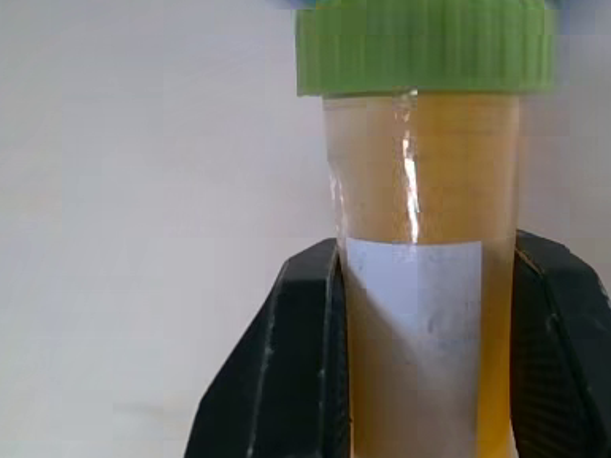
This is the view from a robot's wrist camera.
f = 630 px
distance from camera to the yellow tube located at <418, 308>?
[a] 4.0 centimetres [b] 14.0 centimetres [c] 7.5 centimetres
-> c
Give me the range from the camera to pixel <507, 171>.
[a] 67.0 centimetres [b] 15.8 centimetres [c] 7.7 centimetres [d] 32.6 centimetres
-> c
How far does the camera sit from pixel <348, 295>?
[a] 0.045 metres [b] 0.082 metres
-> b
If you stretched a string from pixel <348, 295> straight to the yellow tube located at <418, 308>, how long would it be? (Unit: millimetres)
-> 10 millimetres
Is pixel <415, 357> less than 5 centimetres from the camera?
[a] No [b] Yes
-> a
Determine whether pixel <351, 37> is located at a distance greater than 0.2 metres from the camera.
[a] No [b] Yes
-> a
